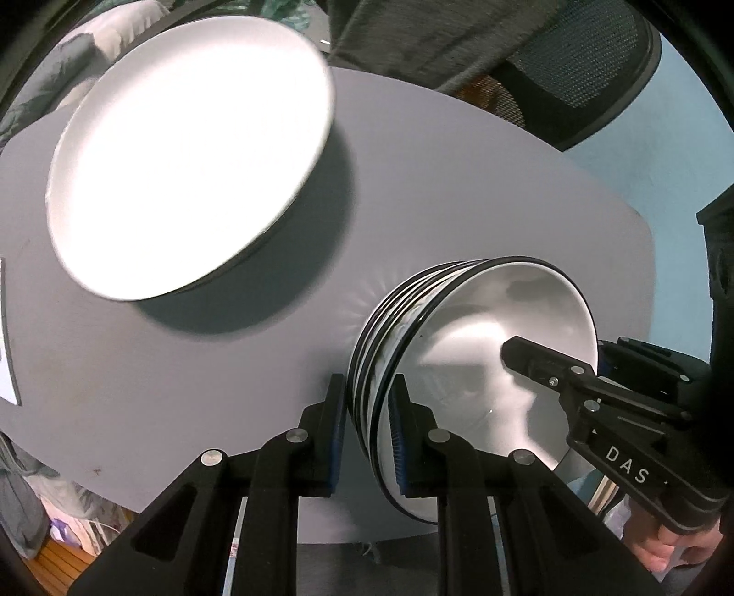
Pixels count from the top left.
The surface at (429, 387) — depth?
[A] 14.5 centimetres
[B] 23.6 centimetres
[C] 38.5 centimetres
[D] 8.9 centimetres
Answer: A
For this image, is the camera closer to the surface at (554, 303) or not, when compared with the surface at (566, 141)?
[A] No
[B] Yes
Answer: B
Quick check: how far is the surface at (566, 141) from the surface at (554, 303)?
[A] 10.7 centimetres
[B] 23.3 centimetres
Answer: B
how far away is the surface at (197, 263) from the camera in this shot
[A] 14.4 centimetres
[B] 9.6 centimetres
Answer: B
